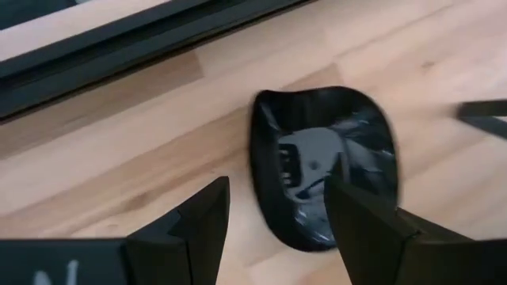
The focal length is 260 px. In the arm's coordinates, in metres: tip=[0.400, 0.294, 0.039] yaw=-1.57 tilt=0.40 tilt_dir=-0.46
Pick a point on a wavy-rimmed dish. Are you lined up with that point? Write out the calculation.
Wavy-rimmed dish: pixel (318, 150)
Going straight down, the gripper lands at: (268, 183)
Offset right in the image ≈ 0.026 m
Offset up in the image ≈ 0.016 m
Image right, in the arm's axes = (cos(yaw), sin(yaw)) = (cos(-1.57), sin(-1.57)) = (0.001, -1.000)
Image up, in the arm's axes = (-sin(yaw), cos(yaw)) = (1.000, 0.001)
Move = offset right · image right + offset up · image up = 0.026 · (0.001, -1.000) + 0.016 · (1.000, 0.001) = (0.016, -0.026) m
Target = tip + move = (0.400, 0.294) + (0.016, -0.026) = (0.416, 0.268) m
Length of the move = √(0.016² + (-0.026)²) = 0.031 m
Lined up (within 0.02 m)? 0.031 ≥ 0.02, so no
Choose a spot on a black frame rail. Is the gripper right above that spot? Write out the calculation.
Black frame rail: pixel (119, 51)
Going straight down, the gripper lands at: (268, 183)
Offset right in the image ≈ -0.072 m
Offset up in the image ≈ 0.064 m
Image right, in the arm's axes = (cos(yaw), sin(yaw)) = (cos(-1.57), sin(-1.57)) = (0.001, -1.000)
Image up, in the arm's axes = (-sin(yaw), cos(yaw)) = (1.000, 0.001)
Move = offset right · image right + offset up · image up = -0.072 · (0.001, -1.000) + 0.064 · (1.000, 0.001) = (0.064, 0.072) m
Target = tip + move = (0.400, 0.294) + (0.064, 0.072) = (0.464, 0.366) m
Length of the move = √(0.064² + 0.072²) = 0.096 m
Lined up (within 0.02 m)? 0.096 ≥ 0.02, so no
